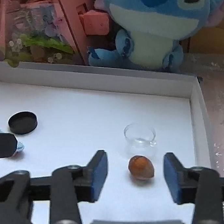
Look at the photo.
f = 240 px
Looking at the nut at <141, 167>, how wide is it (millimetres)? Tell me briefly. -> Maybe 22 mm.
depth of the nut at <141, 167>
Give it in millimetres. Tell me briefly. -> 196 mm from the camera.
